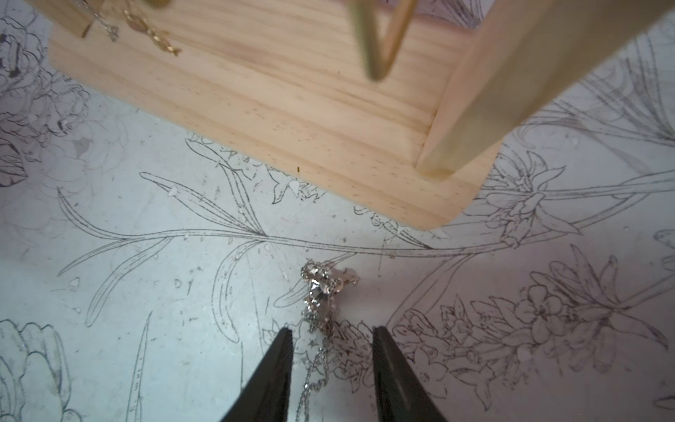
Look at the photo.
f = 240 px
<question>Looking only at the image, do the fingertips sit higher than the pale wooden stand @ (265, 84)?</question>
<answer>No</answer>
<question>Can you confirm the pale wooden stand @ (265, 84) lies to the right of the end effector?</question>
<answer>No</answer>
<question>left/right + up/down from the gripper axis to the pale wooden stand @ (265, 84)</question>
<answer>Left by 36 mm / up by 86 mm</answer>
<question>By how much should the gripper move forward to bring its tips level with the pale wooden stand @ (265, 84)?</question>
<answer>~77 mm</answer>
